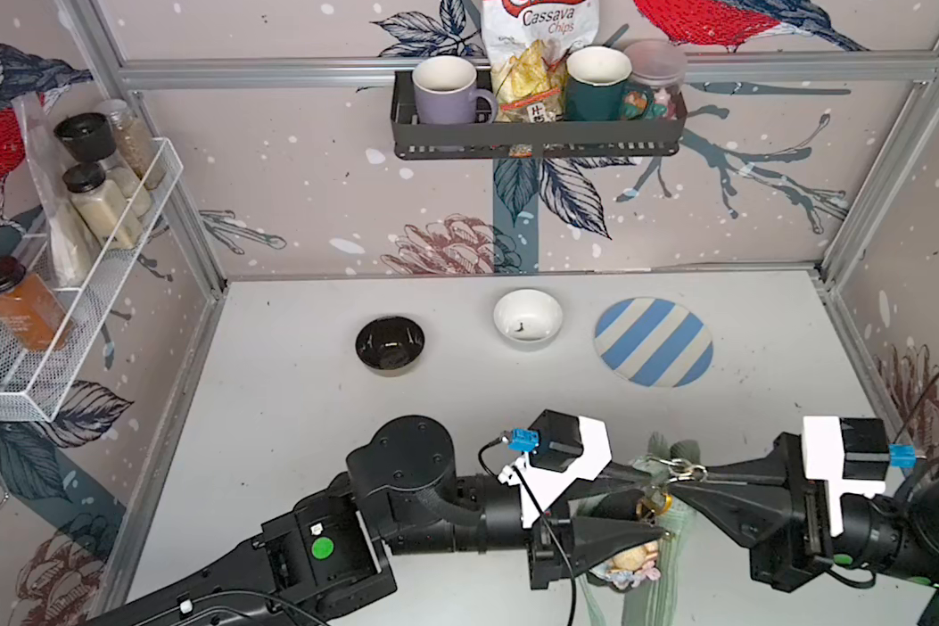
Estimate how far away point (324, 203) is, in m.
1.155
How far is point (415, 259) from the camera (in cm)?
125.9
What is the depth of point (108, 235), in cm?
77.6
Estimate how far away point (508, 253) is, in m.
1.258
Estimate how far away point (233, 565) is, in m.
0.452
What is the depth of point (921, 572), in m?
0.460
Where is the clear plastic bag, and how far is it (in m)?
(73, 256), 0.717 m
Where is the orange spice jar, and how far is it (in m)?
(31, 314), 0.682 m
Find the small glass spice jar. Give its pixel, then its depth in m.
(131, 138), 0.854 m
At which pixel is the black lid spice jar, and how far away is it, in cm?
(88, 139), 78.4 cm
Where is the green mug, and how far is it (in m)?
(597, 84), 0.809 m
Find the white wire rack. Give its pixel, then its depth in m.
(47, 347), 0.663 m
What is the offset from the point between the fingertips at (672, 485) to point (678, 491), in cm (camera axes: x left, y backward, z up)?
-0.3, 0.3, -0.4
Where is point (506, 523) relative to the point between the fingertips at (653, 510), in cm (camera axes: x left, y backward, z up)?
11.5, 3.3, 0.0
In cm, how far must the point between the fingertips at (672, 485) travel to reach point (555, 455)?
12.6
